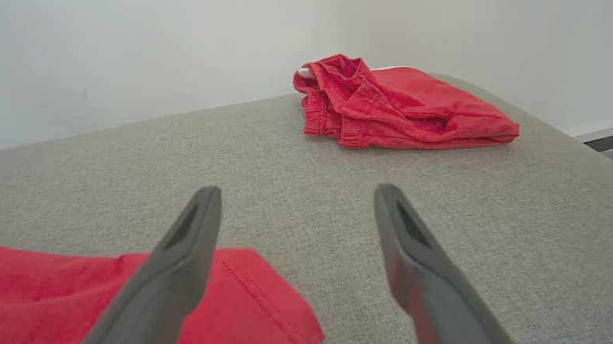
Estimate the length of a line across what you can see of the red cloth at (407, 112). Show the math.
True span ~ 17.8 cm
Endpoints: (305, 94), (518, 133)
Span in the image = sqrt((518 - 305)**2 + (133 - 94)**2) = 217 px
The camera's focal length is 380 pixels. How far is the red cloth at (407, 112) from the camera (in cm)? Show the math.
Distance from the camera = focal length * true span / span in the image = 380 * 17.8 / 217 = 31.2 cm
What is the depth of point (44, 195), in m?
0.30
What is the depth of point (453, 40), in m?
0.64
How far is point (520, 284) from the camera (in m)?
0.21
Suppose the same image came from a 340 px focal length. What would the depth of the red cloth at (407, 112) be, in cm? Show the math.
Distance from the camera = focal length * true span / span in the image = 340 * 17.8 / 217 = 27.9 cm
